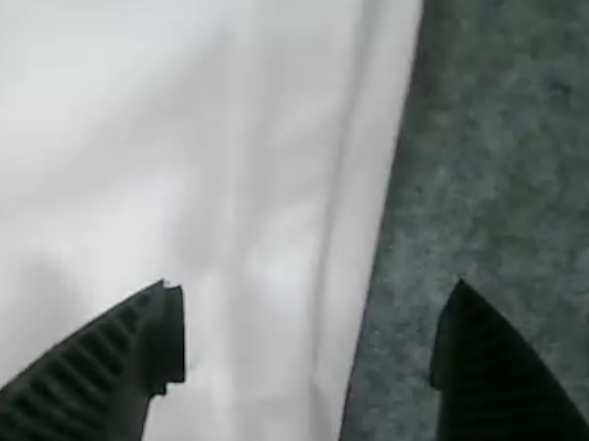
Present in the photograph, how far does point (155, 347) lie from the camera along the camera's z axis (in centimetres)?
11.4

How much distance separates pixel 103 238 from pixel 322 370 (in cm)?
5.0

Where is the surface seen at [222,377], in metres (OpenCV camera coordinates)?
(-0.014, 0.031, 0.139)

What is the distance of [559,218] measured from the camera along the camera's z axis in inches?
5.21

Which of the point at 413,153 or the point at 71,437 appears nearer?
the point at 71,437

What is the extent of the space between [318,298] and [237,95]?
4.1 centimetres

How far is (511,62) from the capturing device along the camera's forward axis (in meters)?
0.123

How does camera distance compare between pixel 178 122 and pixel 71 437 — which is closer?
pixel 71 437

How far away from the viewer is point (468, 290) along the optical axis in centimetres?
12.0

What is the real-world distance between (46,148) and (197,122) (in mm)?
28

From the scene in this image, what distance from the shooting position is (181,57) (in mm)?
121

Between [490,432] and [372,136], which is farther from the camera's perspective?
[372,136]

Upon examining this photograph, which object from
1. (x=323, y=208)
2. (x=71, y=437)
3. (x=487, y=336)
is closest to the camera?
(x=71, y=437)

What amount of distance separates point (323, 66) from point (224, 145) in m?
0.022

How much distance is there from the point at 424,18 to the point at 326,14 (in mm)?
16

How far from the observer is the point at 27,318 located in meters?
0.135

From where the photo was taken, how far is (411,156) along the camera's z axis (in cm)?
12.8

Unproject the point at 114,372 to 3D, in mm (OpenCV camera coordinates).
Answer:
(-26, 22, 101)

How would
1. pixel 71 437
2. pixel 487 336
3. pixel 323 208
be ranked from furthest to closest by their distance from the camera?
pixel 323 208 > pixel 487 336 > pixel 71 437

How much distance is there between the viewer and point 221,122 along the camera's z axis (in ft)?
0.407

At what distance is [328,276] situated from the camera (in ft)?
0.440

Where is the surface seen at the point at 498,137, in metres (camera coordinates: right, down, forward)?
(0.035, -0.014, 0.127)
